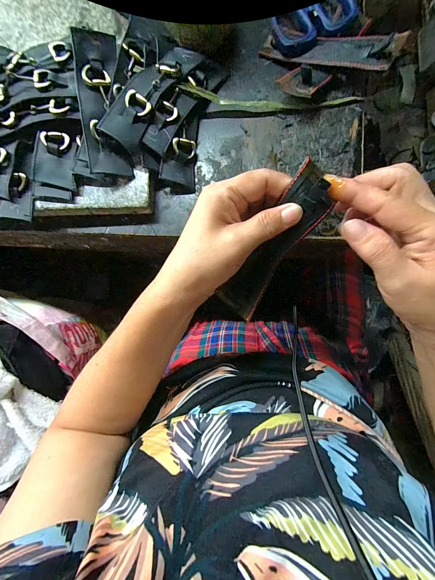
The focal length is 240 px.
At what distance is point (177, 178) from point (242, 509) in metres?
0.293

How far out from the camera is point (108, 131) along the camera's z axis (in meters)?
0.229

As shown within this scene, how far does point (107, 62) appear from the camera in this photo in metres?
0.237

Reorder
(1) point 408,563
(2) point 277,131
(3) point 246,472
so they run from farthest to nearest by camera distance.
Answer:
(2) point 277,131, (3) point 246,472, (1) point 408,563

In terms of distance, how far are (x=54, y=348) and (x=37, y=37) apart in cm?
37.5

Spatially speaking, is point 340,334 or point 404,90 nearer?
point 340,334

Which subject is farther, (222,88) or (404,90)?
(404,90)

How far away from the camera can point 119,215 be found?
0.262 m

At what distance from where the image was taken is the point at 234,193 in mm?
173

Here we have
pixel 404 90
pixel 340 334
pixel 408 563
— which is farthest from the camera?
pixel 404 90

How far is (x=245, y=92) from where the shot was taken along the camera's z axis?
267 mm

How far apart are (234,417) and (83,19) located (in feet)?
1.517

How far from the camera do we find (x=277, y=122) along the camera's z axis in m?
0.260

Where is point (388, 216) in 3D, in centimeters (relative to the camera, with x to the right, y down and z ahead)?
(11.2, -4.8, 15.6)

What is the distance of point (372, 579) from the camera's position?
0.452ft

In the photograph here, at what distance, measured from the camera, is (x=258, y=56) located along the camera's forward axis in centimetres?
27.0

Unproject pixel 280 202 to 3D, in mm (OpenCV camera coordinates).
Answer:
(48, -67, 183)

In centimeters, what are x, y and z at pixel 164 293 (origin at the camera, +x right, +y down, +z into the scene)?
(-4.2, 0.2, 18.8)

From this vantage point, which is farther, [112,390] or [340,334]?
[340,334]

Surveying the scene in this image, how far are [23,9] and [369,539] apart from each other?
592 millimetres

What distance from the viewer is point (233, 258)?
174 mm

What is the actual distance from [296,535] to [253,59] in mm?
433

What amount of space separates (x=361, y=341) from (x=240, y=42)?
1.488 ft
